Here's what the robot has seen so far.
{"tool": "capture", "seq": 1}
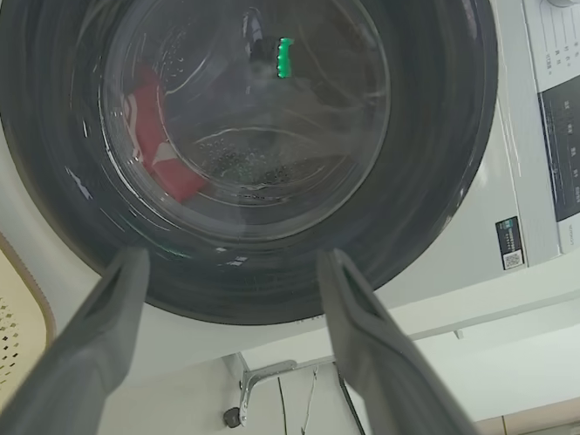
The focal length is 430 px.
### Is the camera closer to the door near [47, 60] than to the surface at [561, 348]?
yes

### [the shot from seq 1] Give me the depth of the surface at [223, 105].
approximately 19.3 in

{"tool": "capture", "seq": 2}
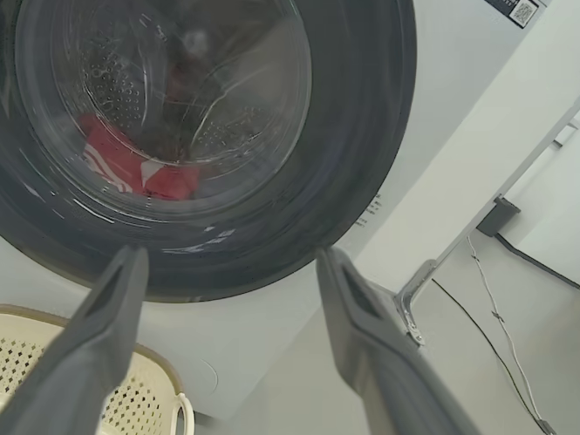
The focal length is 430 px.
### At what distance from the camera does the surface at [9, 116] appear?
approximately 15.4 in

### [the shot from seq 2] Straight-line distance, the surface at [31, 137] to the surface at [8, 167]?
approximately 1.6 in

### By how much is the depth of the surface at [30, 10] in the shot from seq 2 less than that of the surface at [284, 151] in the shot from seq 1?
4.6 in

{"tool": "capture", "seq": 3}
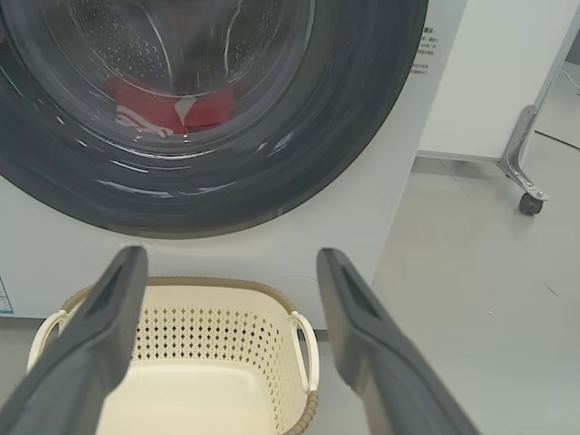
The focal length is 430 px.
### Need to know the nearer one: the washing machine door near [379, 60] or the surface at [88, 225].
the washing machine door near [379, 60]

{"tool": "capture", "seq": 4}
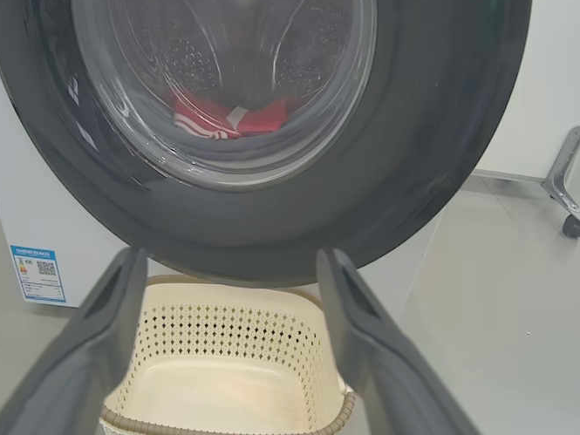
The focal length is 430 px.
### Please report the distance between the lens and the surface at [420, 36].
approximately 11.6 in

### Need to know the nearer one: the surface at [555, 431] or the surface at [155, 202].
the surface at [155, 202]

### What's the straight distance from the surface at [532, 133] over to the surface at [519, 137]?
approximately 1.1 in

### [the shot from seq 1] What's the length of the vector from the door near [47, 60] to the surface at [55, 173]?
approximately 4.3 in

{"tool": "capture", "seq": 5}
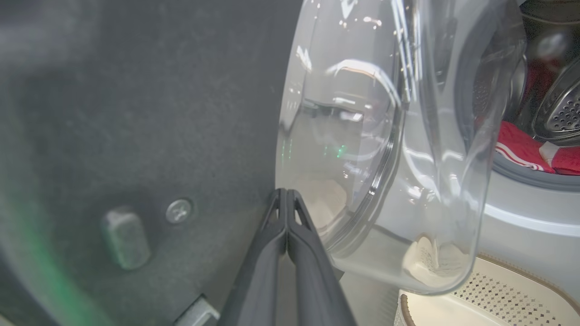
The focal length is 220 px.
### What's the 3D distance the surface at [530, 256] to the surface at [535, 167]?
approximately 6.9 in

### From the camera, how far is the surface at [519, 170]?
approximately 13.4 in

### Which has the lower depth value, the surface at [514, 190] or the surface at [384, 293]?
the surface at [514, 190]

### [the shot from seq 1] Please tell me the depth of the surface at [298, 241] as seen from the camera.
approximately 18.3 in

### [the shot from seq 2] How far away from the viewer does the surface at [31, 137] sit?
approximately 16.2 in

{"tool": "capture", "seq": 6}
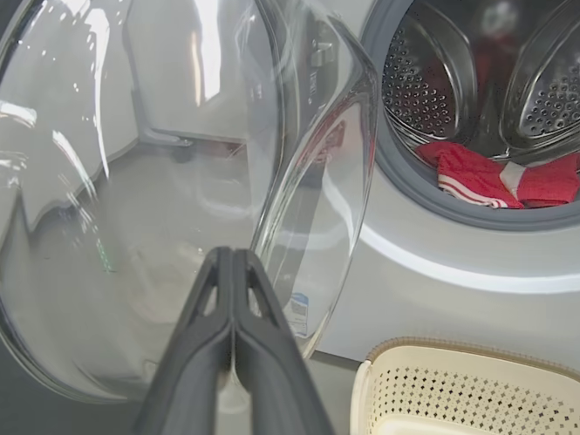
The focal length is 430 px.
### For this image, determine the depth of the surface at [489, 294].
approximately 20.6 in

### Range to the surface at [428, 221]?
approximately 20.3 in

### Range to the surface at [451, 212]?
approximately 19.7 in

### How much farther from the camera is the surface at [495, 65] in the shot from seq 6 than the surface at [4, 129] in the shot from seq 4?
8.7 in

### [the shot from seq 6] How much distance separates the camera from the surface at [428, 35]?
approximately 26.5 in

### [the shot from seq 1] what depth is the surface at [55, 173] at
approximately 15.9 in

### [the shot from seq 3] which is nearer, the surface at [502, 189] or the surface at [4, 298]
the surface at [4, 298]

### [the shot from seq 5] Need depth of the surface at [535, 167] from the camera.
approximately 13.1 in

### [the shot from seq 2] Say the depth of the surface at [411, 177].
approximately 18.9 in

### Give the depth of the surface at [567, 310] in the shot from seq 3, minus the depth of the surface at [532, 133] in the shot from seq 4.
-11.4 in

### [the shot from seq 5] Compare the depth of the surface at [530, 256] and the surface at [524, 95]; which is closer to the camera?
the surface at [530, 256]

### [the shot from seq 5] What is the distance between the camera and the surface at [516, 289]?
approximately 15.7 in

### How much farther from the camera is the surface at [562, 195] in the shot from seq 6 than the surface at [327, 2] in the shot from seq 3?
3.5 in

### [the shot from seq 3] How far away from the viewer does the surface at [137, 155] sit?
approximately 17.7 in

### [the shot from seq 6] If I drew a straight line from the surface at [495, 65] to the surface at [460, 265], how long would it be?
approximately 13.5 in

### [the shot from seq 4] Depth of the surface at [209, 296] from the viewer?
approximately 22.6 in

